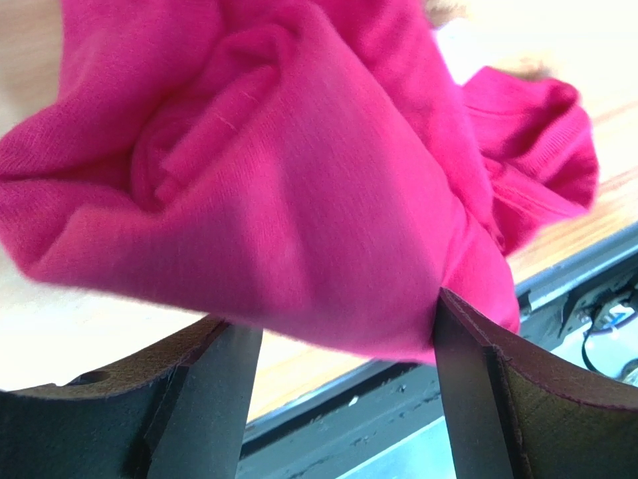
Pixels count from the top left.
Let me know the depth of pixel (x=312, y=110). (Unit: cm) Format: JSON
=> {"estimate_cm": 10.1}
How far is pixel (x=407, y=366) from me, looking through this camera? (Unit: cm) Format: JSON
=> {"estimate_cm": 30.3}
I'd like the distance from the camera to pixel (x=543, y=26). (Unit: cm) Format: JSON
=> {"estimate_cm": 15.9}
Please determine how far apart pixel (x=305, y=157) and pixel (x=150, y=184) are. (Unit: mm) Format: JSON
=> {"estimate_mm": 42}
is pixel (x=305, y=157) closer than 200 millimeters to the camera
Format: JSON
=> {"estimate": true}
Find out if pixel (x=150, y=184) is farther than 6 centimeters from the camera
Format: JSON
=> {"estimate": true}
